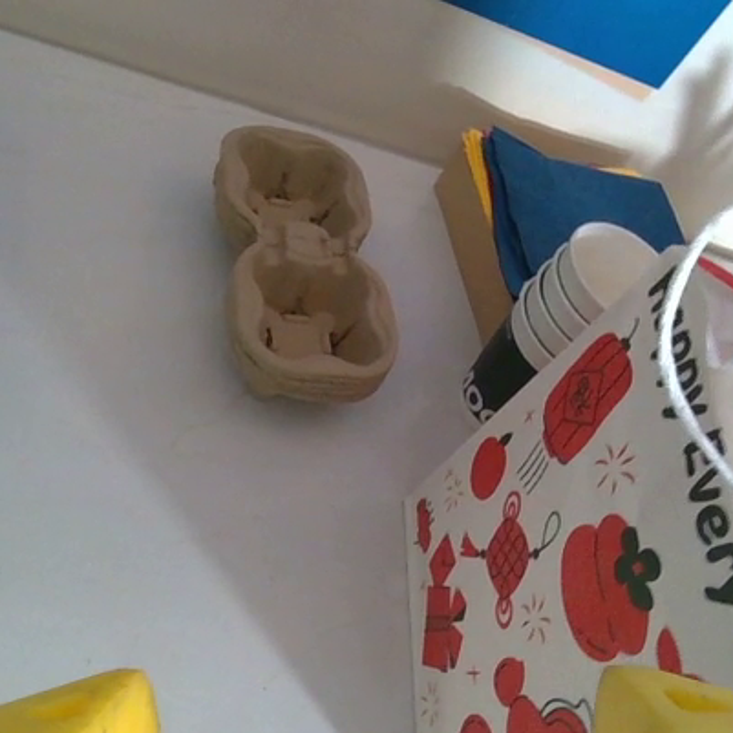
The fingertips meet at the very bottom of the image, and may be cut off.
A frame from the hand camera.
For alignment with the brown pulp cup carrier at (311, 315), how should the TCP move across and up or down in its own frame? Left 4.0 centimetres; down 6.7 centimetres.
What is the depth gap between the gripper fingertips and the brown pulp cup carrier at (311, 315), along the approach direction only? About 41.5 centimetres.
